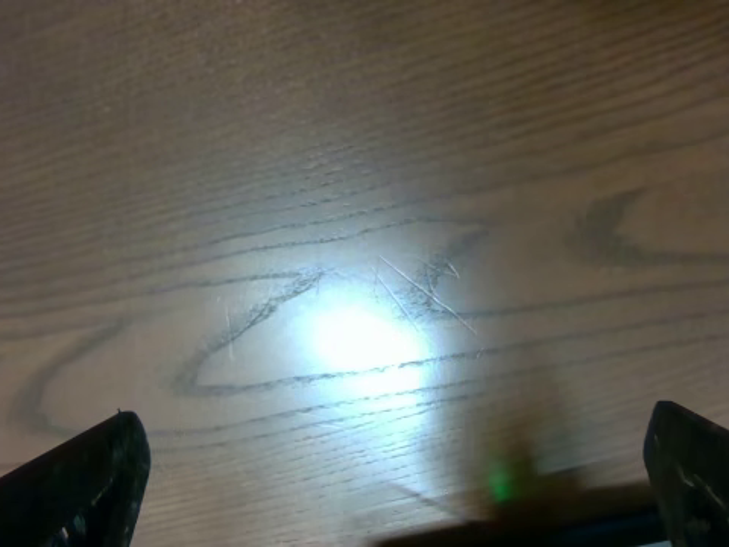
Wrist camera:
Operator: Can you see whether point column 676, row 167 or point column 542, row 456 is farther from the camera?
Robot: point column 542, row 456
Operator: Distance of point column 166, row 363 from camera < 37 cm? (Y/N)
Robot: Y
Operator: How far is point column 186, row 246 from me, looking through this camera?
Robot: ~25.2 cm
Operator: How far into the scene is point column 362, row 391, counting from the camera?
Robot: ~27.9 cm
Operator: how far between point column 362, row 391 and point column 676, row 167
Robot: ~19.8 cm
Operator: the depth at point column 56, row 453?
Robot: ~7.8 cm
